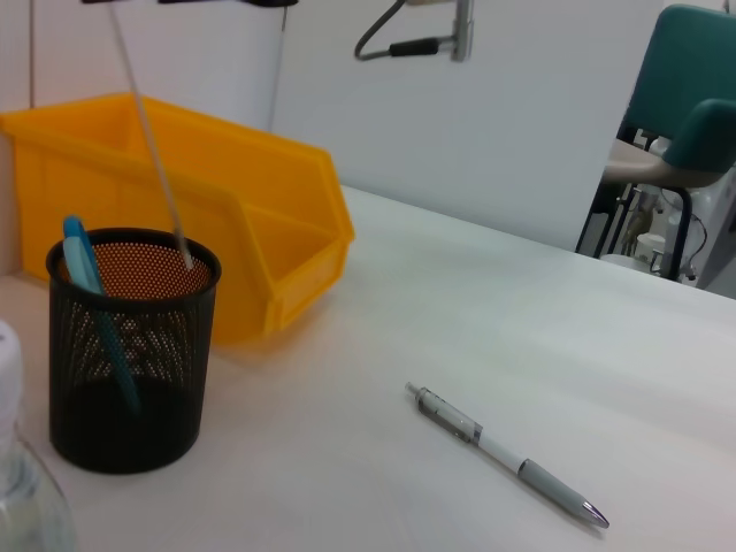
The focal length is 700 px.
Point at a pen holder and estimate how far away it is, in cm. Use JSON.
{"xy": [156, 307], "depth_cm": 32.1}
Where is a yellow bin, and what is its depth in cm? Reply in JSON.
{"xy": [259, 196], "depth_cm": 56.0}
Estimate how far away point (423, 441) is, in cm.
43.2
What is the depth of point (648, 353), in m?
0.602
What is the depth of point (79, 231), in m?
0.331
